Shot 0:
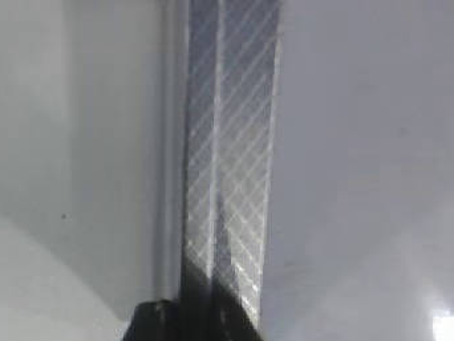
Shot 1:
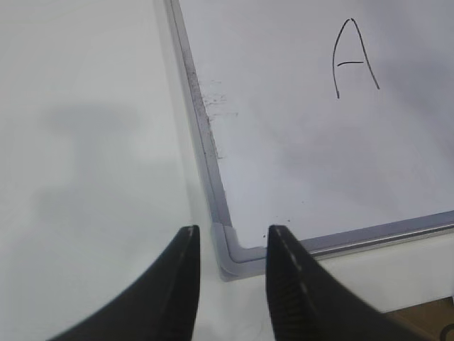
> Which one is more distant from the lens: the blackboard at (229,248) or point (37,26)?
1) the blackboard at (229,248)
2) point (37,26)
2) point (37,26)
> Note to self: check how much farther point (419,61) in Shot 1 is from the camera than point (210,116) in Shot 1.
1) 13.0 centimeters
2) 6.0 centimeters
2) 6.0 centimeters
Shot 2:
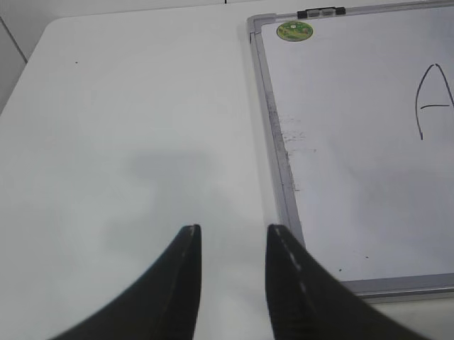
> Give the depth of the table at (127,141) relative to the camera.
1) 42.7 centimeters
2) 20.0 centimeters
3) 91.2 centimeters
1) 42.7 centimeters
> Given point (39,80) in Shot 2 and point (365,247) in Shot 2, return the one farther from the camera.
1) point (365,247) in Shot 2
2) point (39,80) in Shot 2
2) point (39,80) in Shot 2
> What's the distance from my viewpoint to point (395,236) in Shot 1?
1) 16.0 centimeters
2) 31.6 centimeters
2) 31.6 centimeters
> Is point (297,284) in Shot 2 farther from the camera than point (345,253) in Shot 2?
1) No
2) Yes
1) No
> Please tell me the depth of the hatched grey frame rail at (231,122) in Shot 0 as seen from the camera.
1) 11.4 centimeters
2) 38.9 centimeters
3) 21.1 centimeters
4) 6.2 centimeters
1) 11.4 centimeters
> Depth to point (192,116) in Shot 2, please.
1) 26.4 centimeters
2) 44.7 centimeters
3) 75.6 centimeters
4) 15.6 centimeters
2) 44.7 centimeters
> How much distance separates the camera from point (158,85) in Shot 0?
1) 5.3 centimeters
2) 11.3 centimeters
2) 11.3 centimeters
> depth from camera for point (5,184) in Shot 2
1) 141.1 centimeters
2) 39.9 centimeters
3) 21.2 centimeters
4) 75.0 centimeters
2) 39.9 centimeters
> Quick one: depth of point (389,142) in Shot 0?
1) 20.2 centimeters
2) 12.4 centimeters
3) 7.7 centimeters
2) 12.4 centimeters
